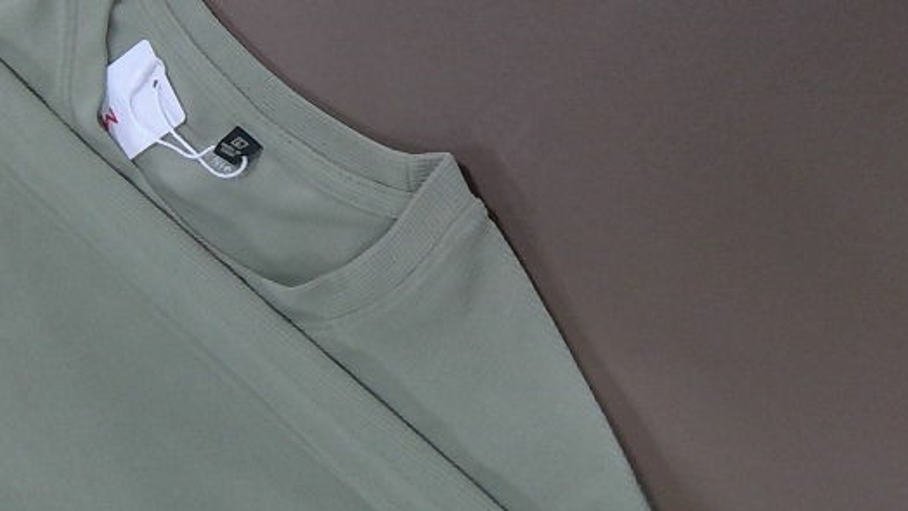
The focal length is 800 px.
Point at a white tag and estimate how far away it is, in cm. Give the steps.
Pixel: (130, 116)
Endpoints: (111, 64), (162, 134)
Apparent span = √((162 - 111)² + (134 - 64)²) = 87 px
Real span ≈ 3.8 cm
Depth = focal length × real span / apparent span = 800 × 3.8 / 87 = 34.9 cm
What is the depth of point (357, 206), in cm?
31.2
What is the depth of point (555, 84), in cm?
28.2
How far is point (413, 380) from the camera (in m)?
0.31
